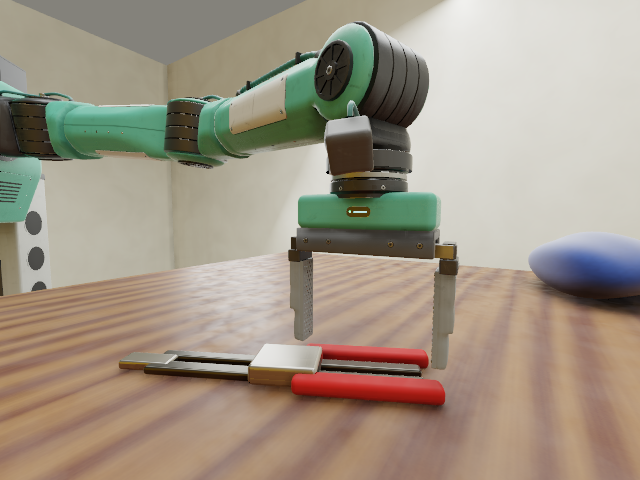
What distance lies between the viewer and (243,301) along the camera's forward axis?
20.42 inches

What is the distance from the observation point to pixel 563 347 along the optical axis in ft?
1.112

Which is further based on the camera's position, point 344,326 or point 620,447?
point 344,326

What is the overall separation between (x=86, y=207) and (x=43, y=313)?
8.991 ft

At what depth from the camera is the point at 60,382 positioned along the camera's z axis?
0.879 ft

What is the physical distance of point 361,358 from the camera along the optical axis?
295 mm

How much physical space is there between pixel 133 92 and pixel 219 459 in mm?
3568

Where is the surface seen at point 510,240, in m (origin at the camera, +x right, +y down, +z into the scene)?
(1.002, 0.003, 1.627)

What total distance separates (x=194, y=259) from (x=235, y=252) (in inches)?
24.42

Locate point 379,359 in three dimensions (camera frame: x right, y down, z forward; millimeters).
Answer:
(56, 113, 293)

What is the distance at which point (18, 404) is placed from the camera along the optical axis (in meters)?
0.237

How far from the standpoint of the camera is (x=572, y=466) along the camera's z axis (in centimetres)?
17.9

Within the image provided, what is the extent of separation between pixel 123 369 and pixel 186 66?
344.3 cm

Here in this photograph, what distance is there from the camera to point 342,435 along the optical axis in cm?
20.4

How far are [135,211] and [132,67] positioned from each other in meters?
1.349

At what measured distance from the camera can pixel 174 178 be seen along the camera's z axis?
323.6 centimetres

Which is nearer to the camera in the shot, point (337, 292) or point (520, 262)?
point (337, 292)

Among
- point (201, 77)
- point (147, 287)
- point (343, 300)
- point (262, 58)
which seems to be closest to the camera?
point (343, 300)

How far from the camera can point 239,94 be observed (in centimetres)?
40.2

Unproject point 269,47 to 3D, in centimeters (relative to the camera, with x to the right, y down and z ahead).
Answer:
(-39.6, -150.9, 242.4)

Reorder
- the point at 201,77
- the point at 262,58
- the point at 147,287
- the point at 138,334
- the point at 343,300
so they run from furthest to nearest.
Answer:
the point at 201,77 → the point at 262,58 → the point at 147,287 → the point at 343,300 → the point at 138,334

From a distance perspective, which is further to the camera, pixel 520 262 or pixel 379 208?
pixel 520 262

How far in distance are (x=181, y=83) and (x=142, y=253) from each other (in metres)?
1.727
